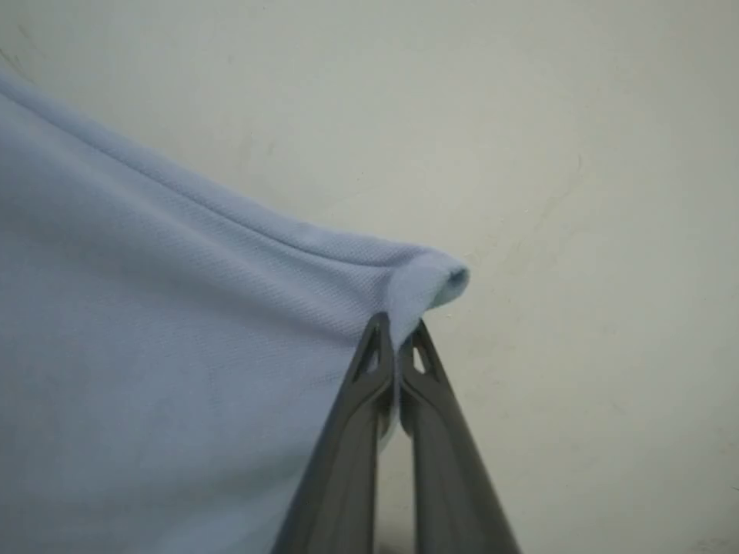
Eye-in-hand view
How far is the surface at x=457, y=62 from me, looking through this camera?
25.3 cm
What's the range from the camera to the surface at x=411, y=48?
25.1 cm
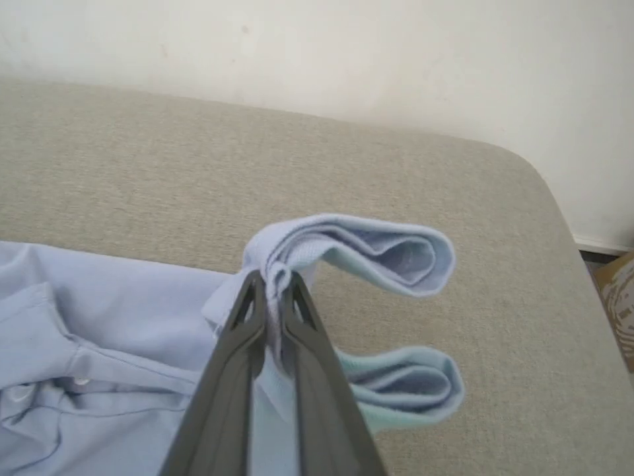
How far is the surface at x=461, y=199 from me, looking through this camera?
40.1 cm
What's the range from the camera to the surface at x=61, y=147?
31.4 cm
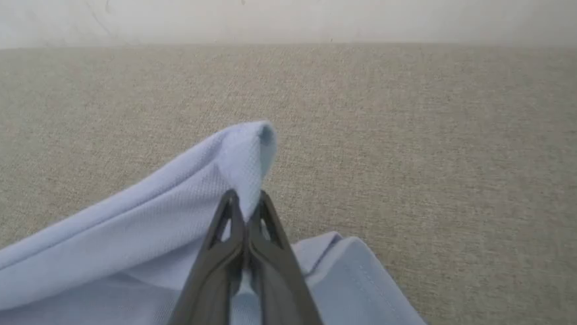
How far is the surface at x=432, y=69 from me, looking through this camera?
29.1 cm
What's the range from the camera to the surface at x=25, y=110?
29.9 cm
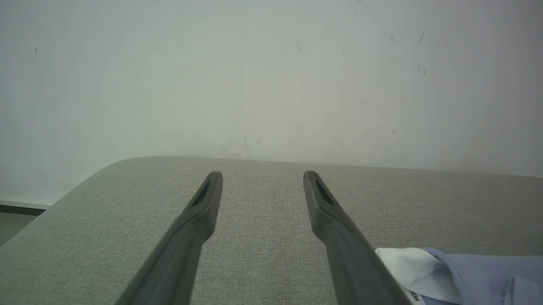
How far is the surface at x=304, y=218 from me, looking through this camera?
27.6 cm
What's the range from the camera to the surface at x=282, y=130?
56.2 cm
